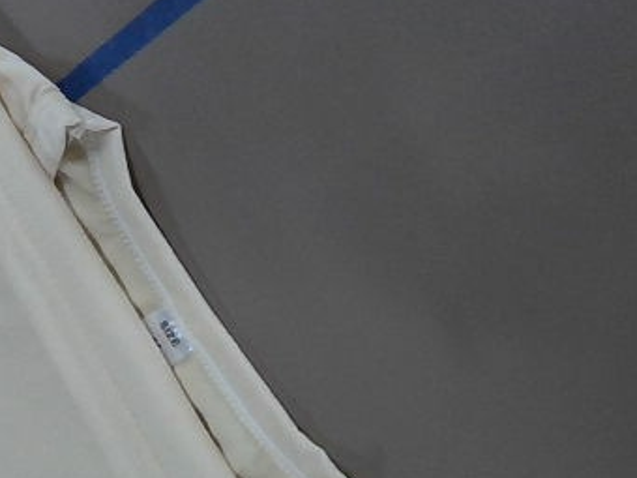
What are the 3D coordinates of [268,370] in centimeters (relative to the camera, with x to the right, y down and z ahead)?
(-1.7, 4.6, 30.1)

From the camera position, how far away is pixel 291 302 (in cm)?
29.4

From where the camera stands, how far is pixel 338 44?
0.272 m

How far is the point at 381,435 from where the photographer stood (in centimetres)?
29.1

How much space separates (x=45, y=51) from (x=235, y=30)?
0.073 meters

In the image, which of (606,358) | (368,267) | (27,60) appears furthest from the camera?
(27,60)

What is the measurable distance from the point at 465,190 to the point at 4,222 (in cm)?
17.3

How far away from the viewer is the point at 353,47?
27.1cm

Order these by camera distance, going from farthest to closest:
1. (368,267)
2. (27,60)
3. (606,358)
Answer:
(27,60), (368,267), (606,358)

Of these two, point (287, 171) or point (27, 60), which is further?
point (27, 60)

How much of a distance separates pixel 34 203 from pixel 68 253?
2.2 centimetres

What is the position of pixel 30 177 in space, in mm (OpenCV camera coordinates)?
(-105, -23, 312)

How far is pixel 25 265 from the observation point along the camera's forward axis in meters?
0.324

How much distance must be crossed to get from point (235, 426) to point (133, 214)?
0.274ft

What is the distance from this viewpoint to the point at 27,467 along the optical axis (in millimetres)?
343

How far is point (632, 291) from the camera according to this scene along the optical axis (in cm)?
25.5

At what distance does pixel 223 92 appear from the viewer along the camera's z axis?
28.7cm

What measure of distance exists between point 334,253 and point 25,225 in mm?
120

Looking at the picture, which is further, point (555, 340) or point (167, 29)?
point (167, 29)

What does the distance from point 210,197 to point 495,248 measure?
0.097 meters

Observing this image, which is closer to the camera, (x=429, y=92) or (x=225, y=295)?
(x=429, y=92)

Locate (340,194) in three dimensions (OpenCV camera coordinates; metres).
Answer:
(0.007, -0.015, 0.281)

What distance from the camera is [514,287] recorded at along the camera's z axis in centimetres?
26.7
